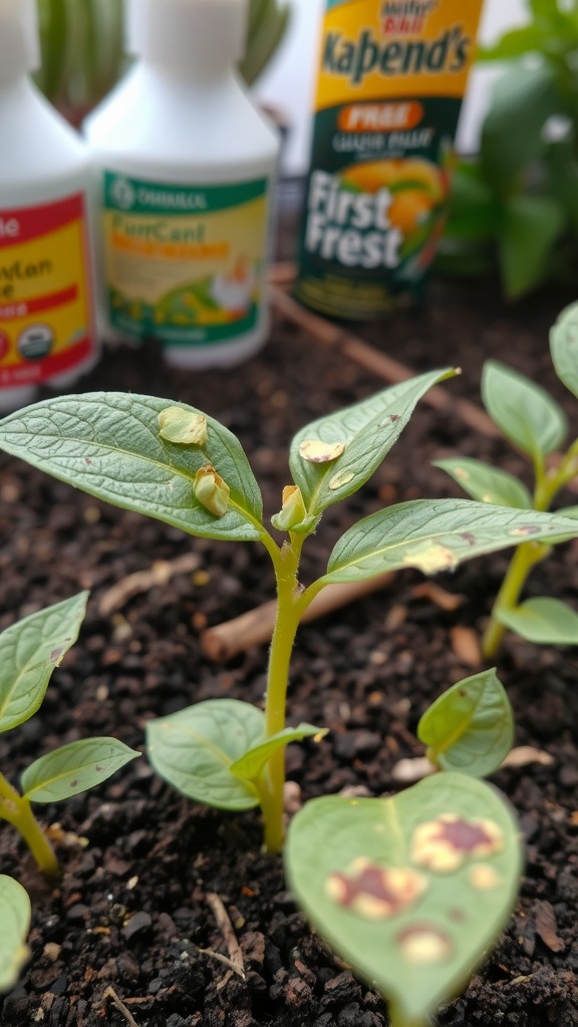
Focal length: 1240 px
Give me the range from the camera to the plant stem seen at [280, 686].
Answer:
Roughly 28.6 cm from the viewpoint.
Camera-to-wood stick in soil seen at [374, 358] range?
Answer:
About 52.3 cm from the camera.
From the camera, how far is the heart-shaped leaf seen at [407, 883]?
Answer:
22.2 cm, roughly.
What's the range from the camera to the green leaf seen at [355, 441]?
Answer:
The camera is 28.7 cm from the green leaf seen at [355, 441].
Could you estimate how far the green stem seen at [525, 553] is from the camera?
Answer:
Looks like 35.1 cm.
Okay, the spot at [565, 87] versus the spot at [160, 601]: which one's closer to the camera?
Answer:
That would be the spot at [160, 601].
